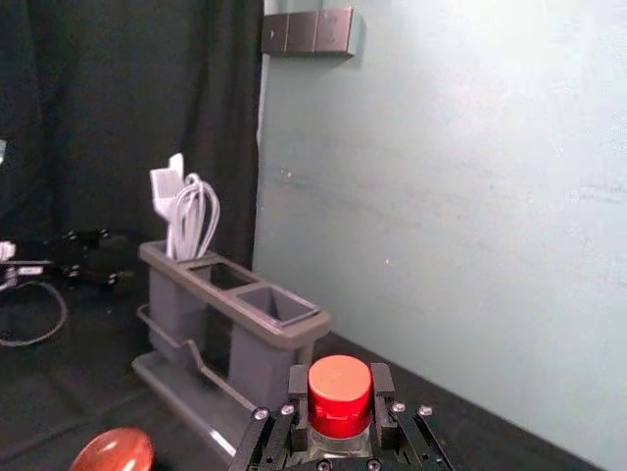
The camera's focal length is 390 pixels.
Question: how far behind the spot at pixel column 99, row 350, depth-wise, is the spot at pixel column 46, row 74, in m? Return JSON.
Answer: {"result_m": 0.258}

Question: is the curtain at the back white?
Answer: No, it's black

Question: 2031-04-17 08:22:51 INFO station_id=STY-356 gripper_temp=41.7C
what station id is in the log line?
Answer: STY-356

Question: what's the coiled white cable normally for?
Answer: It's normally used to carry power or data between devices.

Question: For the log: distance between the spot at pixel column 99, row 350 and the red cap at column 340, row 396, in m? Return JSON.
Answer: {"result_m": 0.459}

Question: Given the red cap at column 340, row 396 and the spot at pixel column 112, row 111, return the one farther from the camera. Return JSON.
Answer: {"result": "spot at pixel column 112, row 111"}

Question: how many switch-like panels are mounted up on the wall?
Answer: Three

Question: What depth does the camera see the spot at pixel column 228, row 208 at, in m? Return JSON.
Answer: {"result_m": 1.076}

